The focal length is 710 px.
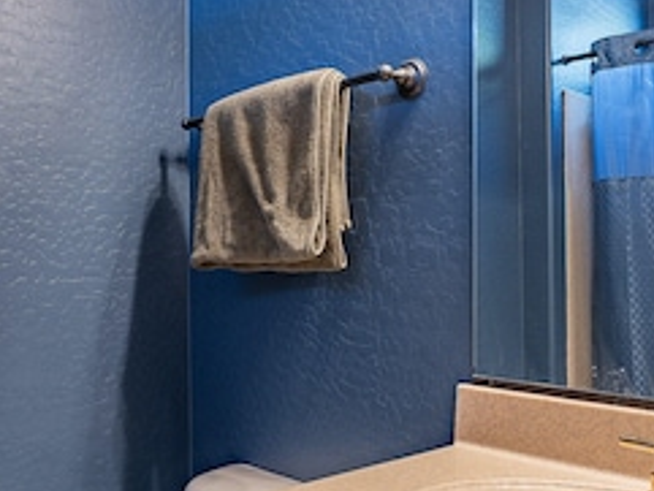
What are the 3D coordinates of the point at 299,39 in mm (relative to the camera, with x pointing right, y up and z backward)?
(-67, 422, -1489)

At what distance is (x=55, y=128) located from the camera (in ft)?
4.98

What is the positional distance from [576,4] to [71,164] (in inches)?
41.1

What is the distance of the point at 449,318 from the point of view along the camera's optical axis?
1.25 m

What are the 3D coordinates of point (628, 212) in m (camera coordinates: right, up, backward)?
(0.43, 0.04, -1.09)

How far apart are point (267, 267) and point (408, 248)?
28cm

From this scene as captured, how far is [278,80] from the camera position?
1.48 meters

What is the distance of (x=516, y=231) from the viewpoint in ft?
3.93

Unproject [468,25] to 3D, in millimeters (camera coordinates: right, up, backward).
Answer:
(226, 366, -1243)

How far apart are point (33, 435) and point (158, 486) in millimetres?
362

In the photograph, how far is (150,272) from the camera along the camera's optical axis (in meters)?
1.69

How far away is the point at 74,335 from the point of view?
5.07 ft

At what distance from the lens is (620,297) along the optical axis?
1.08 m

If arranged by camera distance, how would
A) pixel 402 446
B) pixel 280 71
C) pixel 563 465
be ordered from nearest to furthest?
pixel 563 465 < pixel 402 446 < pixel 280 71

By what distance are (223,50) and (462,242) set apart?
78 cm

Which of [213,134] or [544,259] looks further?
[213,134]

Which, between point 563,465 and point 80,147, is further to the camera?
point 80,147

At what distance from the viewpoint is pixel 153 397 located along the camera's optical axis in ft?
5.54

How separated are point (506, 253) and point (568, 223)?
108 millimetres

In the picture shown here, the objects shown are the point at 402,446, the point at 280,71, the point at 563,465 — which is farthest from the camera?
the point at 280,71

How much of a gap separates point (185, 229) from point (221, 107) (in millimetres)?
405

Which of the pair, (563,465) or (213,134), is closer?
(563,465)

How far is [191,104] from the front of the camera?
69.4 inches
